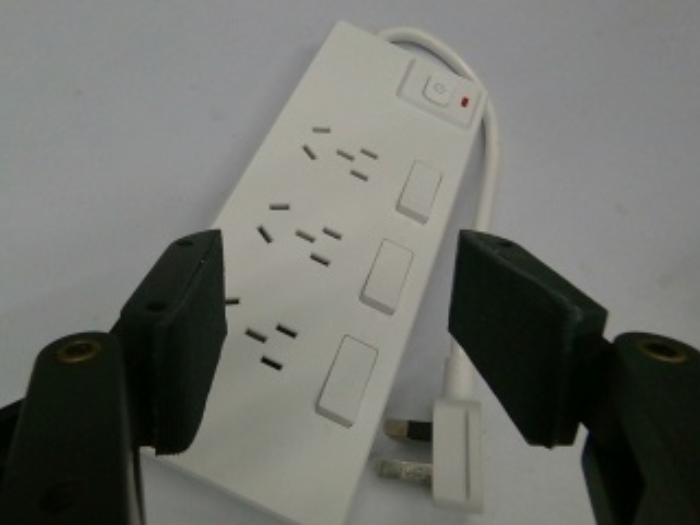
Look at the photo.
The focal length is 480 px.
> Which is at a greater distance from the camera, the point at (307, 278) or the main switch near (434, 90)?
main switch near (434, 90)
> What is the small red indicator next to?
The small red indicator is next to the square power button at the top end of the power strip.
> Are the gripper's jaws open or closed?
The gripper's jaws are open, with a wide gap between them.
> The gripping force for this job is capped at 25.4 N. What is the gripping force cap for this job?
The gripping force is capped at 25.4 N.
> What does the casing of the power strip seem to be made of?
The casing seems to be made of hard plastic.
